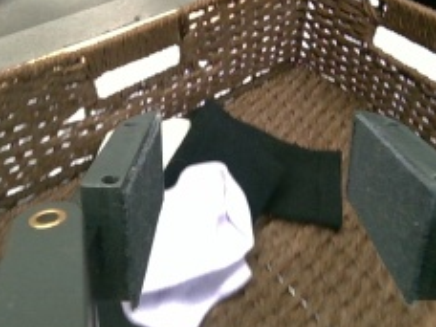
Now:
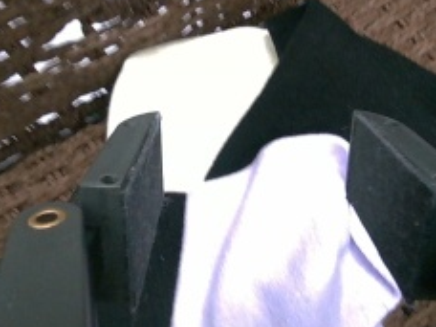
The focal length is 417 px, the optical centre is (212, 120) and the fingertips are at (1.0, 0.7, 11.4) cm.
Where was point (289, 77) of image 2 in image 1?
[195, 134]
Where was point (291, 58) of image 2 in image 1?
[195, 125]
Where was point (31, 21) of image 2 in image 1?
[60, 107]
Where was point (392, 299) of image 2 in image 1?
[247, 248]
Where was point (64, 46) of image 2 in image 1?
[74, 122]
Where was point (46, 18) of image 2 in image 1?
[68, 106]
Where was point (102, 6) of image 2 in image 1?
[96, 102]
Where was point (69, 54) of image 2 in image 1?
[77, 127]
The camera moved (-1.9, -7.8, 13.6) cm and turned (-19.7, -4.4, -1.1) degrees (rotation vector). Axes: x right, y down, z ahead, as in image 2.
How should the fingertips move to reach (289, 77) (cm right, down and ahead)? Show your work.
Same point in image 1: (195, 134)
Lens distortion: small
Corrected for the turn = (195, 134) rotated by (19.7, 4.4, 1.1) degrees = (228, -14)
Parallax in y = -14 - 77 = -91 px
Pixels from centre = -14 - 120 = -134 px
Depth = (focal length * move down - pixels from centre * move ahead) / parallax = (417 * (-7.8) - (-134) * 13.6) / (-91) = (-3252.6 - (-1822.4)) / (-91) = -1430.2 / (-91) = 15.7 cm
Right of the camera = (x - centre x) * depth / focal length = (289 - 212) * 15.7 / 417 = 2.9 cm
Down from the camera = (y - centre y) * depth / focal length = (77 - 120) * 15.7 / 417 = -1.6 cm
From the fingertips = (right, down, depth) - fingertips = (2.9, -1.6, 15.7) - (1.0, 0.7, 11.4) = (1.9, -2.3, 4.3) cm
Is that point where the fingertips would close? no
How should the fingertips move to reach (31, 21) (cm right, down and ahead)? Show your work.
Same point in image 1: (60, 107)
Lens distortion: small
Corrected for the turn = (60, 107) rotated by (19.7, 4.4, 1.1) degrees = (88, -45)
Parallax in y = -45 - 21 = -66 px
Pixels from centre = -45 - 120 = -165 px
Depth = (focal length * move down - pixels from centre * move ahead) / parallax = (417 * (-7.8) - (-165) * 13.6) / (-66) = (-3252.6 - (-2244)) / (-66) = -1008.6 / (-66) = 15.3 cm
Right of the camera = (x - centre x) * depth / focal length = (31 - 212) * 15.3 / 417 = -6.6 cm
Down from the camera = (y - centre y) * depth / focal length = (21 - 120) * 15.3 / 417 = -3.6 cm
From the fingertips = (right, down, depth) - fingertips = (-6.6, -3.6, 15.3) - (1.0, 0.7, 11.4) = (-7.6, -4.3, 3.9) cm
Is that point where the fingertips would close? no
